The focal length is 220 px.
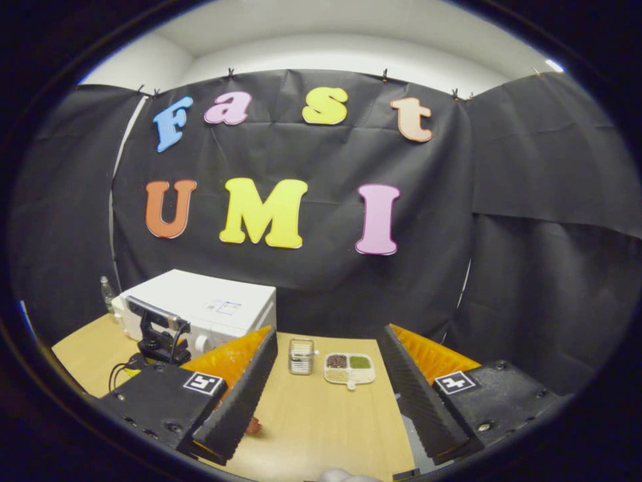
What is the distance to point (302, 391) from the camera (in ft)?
1.553

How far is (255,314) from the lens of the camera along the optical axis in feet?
1.615

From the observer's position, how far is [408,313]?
841mm

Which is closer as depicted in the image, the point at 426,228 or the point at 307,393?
the point at 307,393

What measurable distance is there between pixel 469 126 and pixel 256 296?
3.957 feet

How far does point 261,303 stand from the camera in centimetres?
55.7

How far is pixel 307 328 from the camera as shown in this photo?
890 millimetres

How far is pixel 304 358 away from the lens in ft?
1.883

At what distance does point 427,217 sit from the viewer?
0.785m

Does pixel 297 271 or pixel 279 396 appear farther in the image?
pixel 297 271

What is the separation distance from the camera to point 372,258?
828mm

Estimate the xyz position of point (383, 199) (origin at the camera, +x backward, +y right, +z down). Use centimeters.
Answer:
(-79.2, 24.3, -18.6)

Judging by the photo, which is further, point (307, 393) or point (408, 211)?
point (408, 211)

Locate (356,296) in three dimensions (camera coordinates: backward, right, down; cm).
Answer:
(-85.4, 14.7, 26.4)

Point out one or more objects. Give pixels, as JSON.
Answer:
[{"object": "reddish-brown food", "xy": [253, 426]}]

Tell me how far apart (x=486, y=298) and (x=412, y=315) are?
34.8cm

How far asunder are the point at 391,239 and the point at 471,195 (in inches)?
17.40

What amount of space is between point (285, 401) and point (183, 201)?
0.966m
